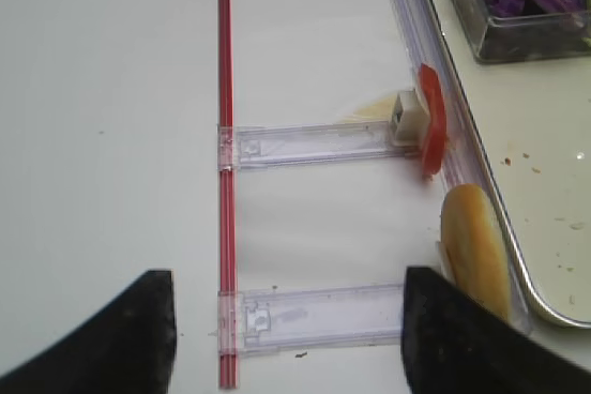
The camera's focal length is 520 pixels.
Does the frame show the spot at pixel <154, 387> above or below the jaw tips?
The spot at pixel <154, 387> appears below the jaw tips in the frame.

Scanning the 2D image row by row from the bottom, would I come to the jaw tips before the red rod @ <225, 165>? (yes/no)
Yes.

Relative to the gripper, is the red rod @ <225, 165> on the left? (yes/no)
yes

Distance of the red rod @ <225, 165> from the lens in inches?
Judging by eye, the red rod @ <225, 165> is 13.8 inches from the camera.

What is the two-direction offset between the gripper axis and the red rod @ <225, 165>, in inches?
The in-plane displacement from the gripper axis to the red rod @ <225, 165> amounts to 1.5 inches to the left and 1.8 inches down.

